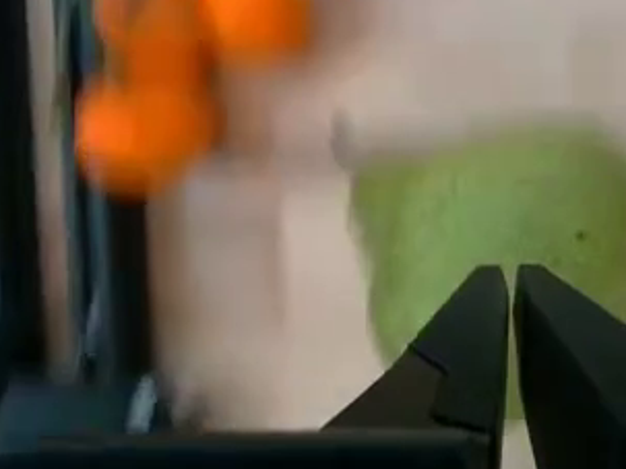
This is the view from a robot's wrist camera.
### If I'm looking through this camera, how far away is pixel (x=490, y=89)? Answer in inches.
8.3 inches, roughly.

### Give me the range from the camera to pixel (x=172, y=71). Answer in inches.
It's 9.9 inches away.

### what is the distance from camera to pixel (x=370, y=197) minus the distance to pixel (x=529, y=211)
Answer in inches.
It's 1.2 inches farther away.

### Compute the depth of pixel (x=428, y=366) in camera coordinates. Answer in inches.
2.8 inches, roughly.

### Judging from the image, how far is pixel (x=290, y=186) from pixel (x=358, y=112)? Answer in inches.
1.5 inches

